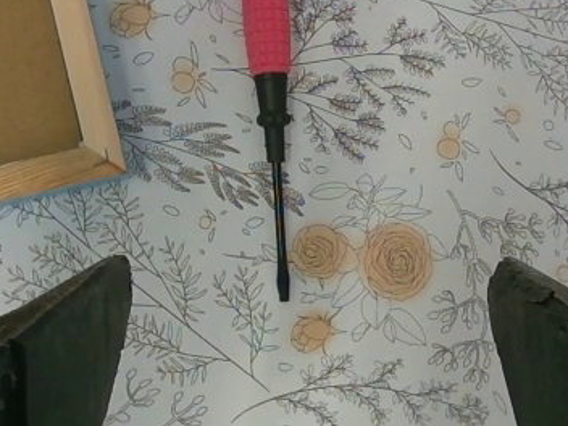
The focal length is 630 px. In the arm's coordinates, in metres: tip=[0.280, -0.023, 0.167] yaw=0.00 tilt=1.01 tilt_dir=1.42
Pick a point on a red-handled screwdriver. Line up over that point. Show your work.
Red-handled screwdriver: at (267, 20)
Spot straight below the gripper: (232, 271)
Gap right in the image ≈ 0.012 m
Gap up in the image ≈ 0.115 m
Image right, in the arm's axes = (cos(yaw), sin(yaw)) = (cos(0.00), sin(0.00)) = (1.000, 0.000)
Image up, in the arm's axes = (-sin(yaw), cos(yaw)) = (0.000, 1.000)
Move = gap right × image right + gap up × image up = 0.012 × (1.000, 0.000) + 0.115 × (0.000, 1.000) = (0.012, 0.115) m
New position = tip + move = (0.280, -0.023) + (0.012, 0.115) = (0.292, 0.092) m
Distance to move = √(0.012² + 0.115²) = 0.116 m
Lined up already (within 0.02 m)? 0.116 ≥ 0.02, so no
